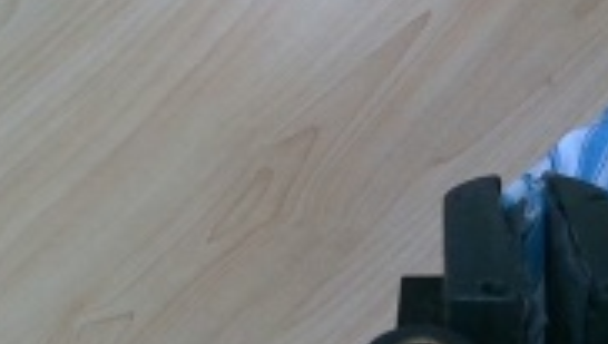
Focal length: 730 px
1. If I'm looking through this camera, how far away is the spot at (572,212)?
8.5cm from the camera.
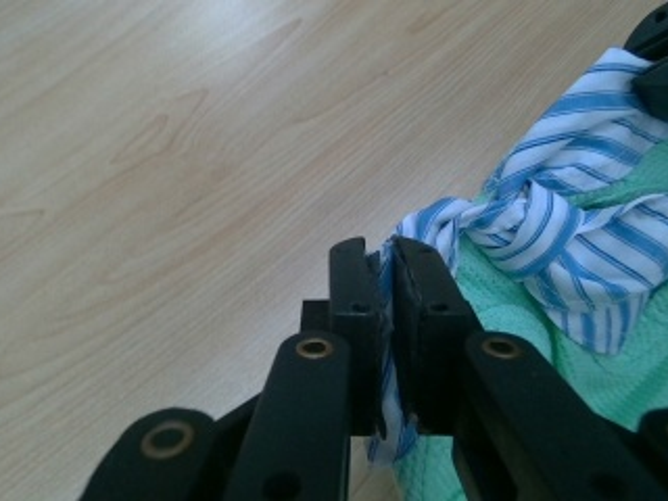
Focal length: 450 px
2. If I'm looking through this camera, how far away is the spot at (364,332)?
7.7cm from the camera.
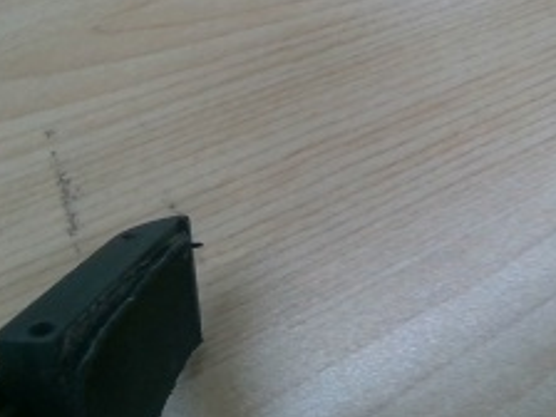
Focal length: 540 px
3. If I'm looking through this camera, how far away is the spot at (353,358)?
10.1cm from the camera.
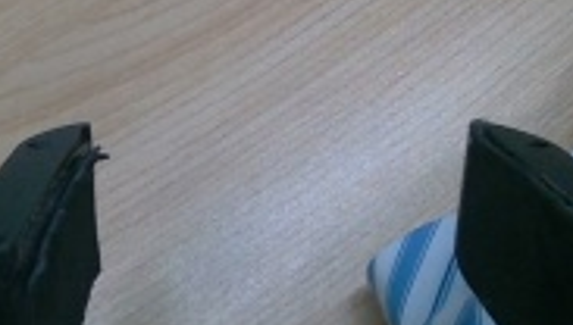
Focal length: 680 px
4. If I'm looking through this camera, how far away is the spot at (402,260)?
12.2cm from the camera.
